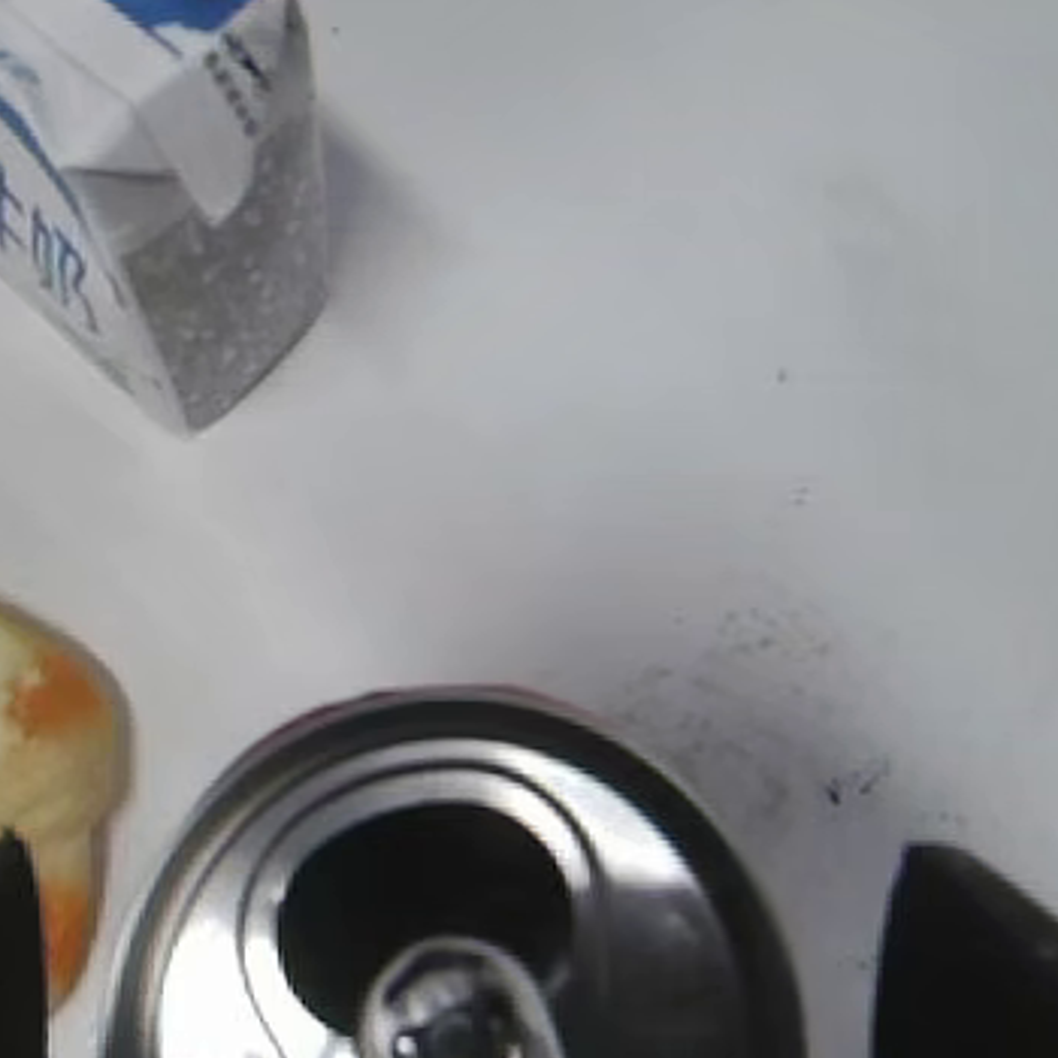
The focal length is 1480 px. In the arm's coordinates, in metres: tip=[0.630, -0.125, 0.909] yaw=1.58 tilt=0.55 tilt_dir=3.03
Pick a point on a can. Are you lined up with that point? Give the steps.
Can: pixel (454, 1047)
Going straight down, the gripper lands at: (461, 967)
Offset right in the image ≈ -0.001 m
Offset up in the image ≈ -0.005 m
Image right, in the arm's axes = (cos(yaw), sin(yaw)) = (cos(1.58), sin(1.58)) = (-0.009, 1.000)
Image up, in the arm's axes = (-sin(yaw), cos(yaw)) = (-1.000, -0.009)
Move = offset right × image right + offset up × image up = -0.001 × (-0.009, 1.000) + (-0.005) × (-1.000, -0.009) = (0.005, -0.001) m
Target = tip + move = (0.630, -0.125) + (0.005, -0.001) = (0.635, -0.126) m
Distance to move = √(0.005² + (-0.001)²) = 0.005 m
Lined up (within 0.02 m)? 0.005 < 0.02, so yes
